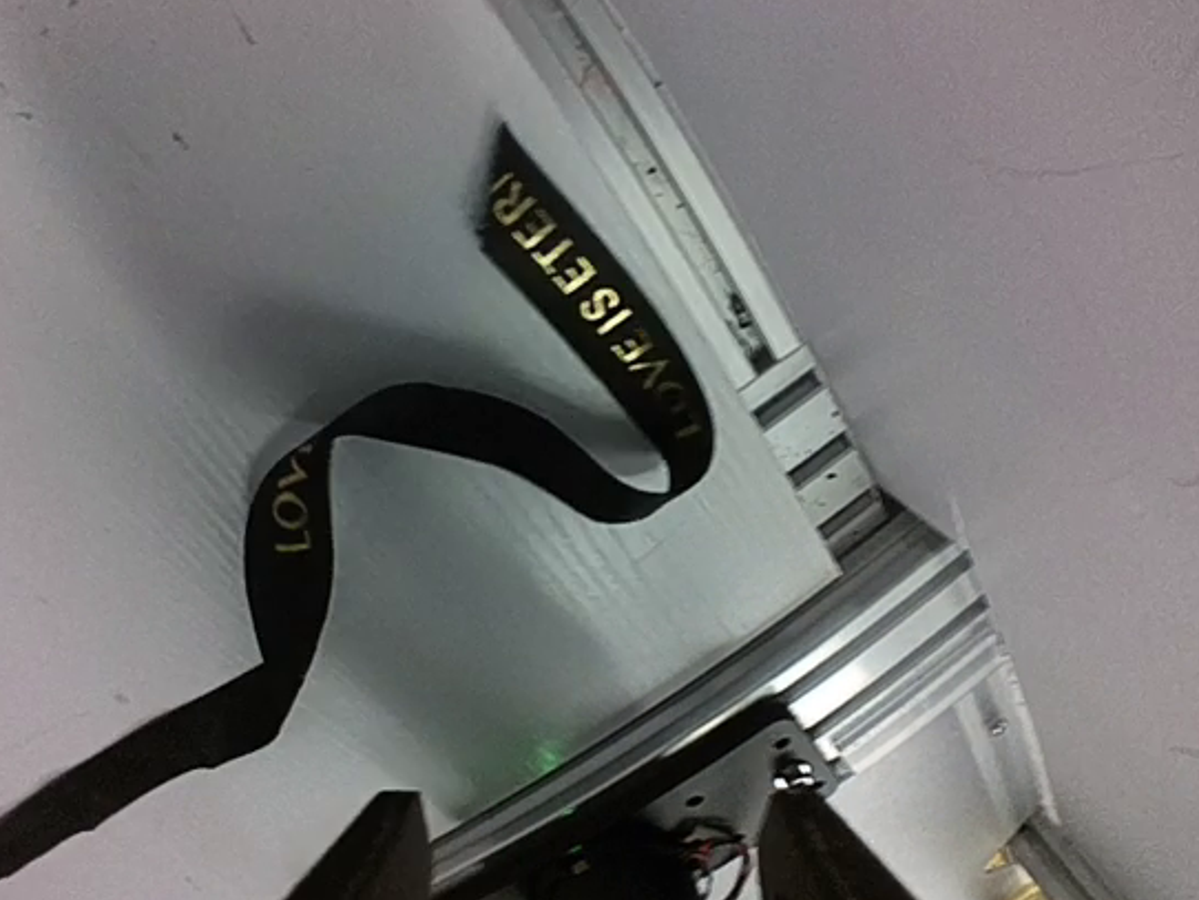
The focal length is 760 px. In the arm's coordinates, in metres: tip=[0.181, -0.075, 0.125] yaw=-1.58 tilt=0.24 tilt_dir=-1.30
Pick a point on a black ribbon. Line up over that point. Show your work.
Black ribbon: pixel (543, 244)
Where the gripper would land: (491, 452)
Error right in the image ≈ 0.016 m
Error up in the image ≈ 0.056 m
Image right, in the arm's axes = (cos(yaw), sin(yaw)) = (cos(-1.58), sin(-1.58)) = (-0.009, -1.000)
Image up, in the arm's axes = (-sin(yaw), cos(yaw)) = (1.000, -0.009)
Move = error right · image right + error up · image up = 0.016 · (-0.009, -1.000) + 0.056 · (1.000, -0.009) = (0.056, -0.017) m
New position = tip + move = (0.181, -0.075) + (0.056, -0.017) = (0.237, -0.092) m
Length of the move = √(0.056² + (-0.017)²) = 0.059 m
Lined up already (within 0.02 m)? 0.059 ≥ 0.02, so no
